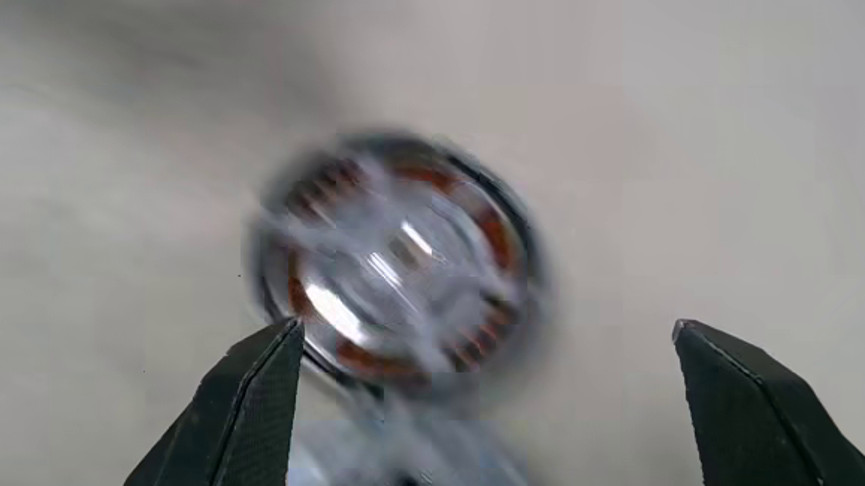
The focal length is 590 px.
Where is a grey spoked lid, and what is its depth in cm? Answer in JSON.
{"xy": [396, 234], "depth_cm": 15.4}
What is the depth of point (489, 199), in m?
0.159
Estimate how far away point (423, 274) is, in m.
0.149
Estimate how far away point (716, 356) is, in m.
0.091
